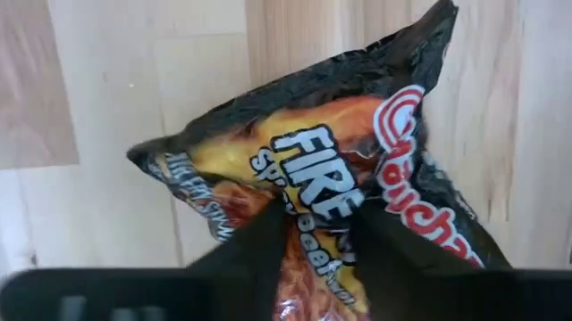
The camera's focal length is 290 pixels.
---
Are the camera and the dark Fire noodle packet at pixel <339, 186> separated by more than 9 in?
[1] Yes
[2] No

2

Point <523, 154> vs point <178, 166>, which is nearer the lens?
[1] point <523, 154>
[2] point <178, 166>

2

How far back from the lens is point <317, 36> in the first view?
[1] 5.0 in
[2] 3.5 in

1

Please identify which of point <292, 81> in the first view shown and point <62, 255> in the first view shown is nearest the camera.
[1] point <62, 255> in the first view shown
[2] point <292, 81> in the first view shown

2

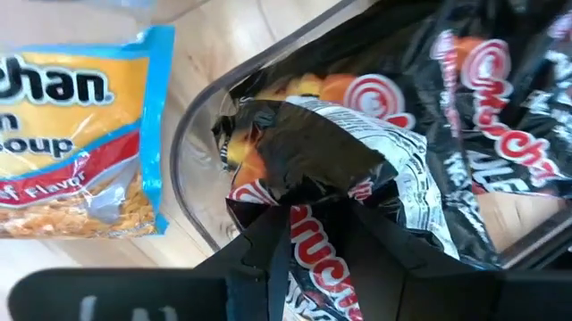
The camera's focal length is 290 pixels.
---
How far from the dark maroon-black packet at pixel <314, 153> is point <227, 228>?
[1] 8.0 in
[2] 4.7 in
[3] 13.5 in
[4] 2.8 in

2

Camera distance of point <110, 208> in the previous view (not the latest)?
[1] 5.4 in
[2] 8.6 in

1

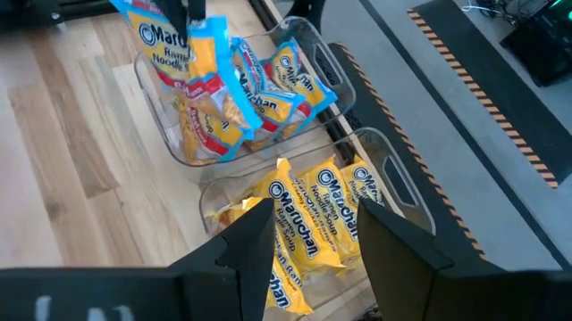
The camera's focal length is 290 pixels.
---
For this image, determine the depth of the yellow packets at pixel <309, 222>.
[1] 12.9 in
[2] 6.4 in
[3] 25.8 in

1

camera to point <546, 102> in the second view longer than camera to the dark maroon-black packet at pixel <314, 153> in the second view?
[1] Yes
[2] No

1

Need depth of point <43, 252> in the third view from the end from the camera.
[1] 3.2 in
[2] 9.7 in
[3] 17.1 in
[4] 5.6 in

4

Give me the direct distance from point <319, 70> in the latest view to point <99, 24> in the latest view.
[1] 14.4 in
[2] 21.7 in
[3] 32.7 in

1

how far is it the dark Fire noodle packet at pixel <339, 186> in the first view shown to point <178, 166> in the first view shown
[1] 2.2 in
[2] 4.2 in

1

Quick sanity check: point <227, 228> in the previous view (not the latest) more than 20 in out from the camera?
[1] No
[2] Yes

1

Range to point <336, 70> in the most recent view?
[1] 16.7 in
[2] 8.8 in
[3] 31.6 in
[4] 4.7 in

1

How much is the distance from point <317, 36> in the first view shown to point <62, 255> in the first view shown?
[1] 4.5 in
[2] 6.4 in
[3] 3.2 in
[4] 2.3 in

2

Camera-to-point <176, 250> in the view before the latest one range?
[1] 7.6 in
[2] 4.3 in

1

